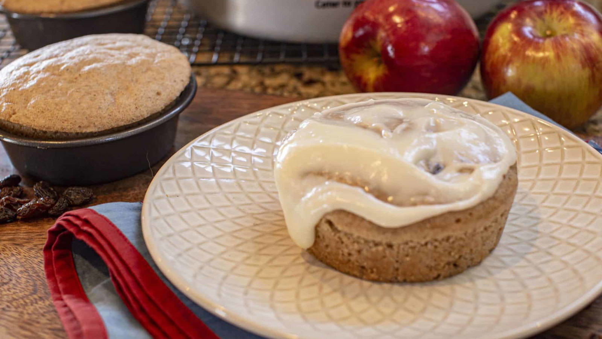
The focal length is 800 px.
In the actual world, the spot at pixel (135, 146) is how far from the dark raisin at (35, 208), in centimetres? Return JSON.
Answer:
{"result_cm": 5.1}
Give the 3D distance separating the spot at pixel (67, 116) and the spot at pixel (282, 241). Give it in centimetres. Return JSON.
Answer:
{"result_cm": 11.4}
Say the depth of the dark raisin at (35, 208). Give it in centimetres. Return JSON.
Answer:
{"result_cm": 33.7}
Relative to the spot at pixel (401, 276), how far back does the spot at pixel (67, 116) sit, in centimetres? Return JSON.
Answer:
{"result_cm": 6.2}
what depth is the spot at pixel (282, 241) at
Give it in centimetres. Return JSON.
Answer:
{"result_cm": 30.0}
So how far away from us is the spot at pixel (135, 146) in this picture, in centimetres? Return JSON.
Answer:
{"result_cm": 36.0}
